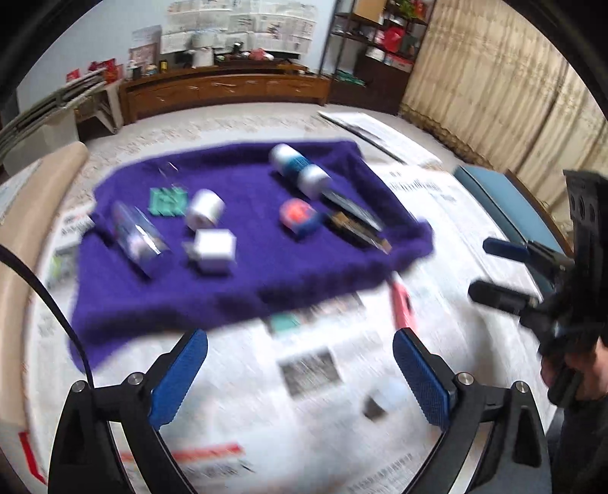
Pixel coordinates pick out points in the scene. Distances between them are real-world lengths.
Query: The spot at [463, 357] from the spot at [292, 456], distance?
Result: 18.7cm
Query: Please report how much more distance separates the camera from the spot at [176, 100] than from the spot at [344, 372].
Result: 116.9cm
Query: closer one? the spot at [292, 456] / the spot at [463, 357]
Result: The spot at [292, 456]
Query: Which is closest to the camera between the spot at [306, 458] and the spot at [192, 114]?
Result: The spot at [306, 458]
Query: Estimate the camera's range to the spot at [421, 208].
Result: 31.6cm
